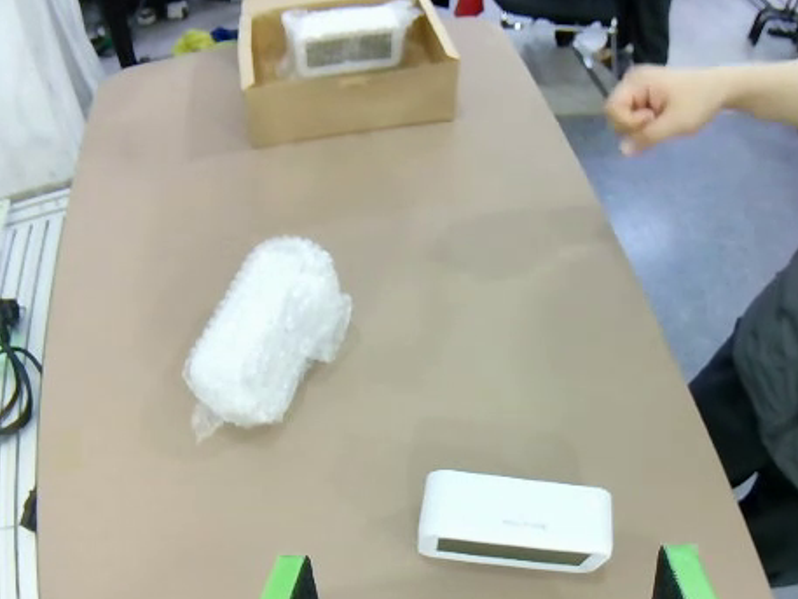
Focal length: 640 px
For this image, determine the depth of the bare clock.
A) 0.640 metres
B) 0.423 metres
B
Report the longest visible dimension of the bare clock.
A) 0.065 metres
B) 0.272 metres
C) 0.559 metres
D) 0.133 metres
D
